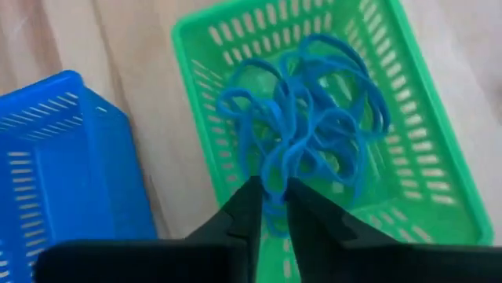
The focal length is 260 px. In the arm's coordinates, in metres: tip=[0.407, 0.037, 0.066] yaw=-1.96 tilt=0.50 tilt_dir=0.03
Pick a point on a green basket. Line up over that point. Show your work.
Green basket: pixel (439, 170)
Going straight down, the gripper lands at: (289, 178)
Offset right in the image ~ 0.076 m
Offset up in the image ~ 0.007 m
Image right, in the arm's axes = (cos(yaw), sin(yaw)) = (cos(-1.96), sin(-1.96)) = (-0.379, -0.925)
Image up, in the arm's axes = (-sin(yaw), cos(yaw)) = (0.925, -0.379)
Move = offset right * image right + offset up * image up = 0.076 * (-0.379, -0.925) + 0.007 * (0.925, -0.379) = (-0.022, -0.073) m
New position = tip + move = (0.407, 0.037) + (-0.022, -0.073) = (0.385, -0.036) m
Distance to move = sqrt((-0.022)**2 + (-0.073)**2) = 0.076 m
Lined up before moving (within 0.02 m)? 0.076 >= 0.02, so no
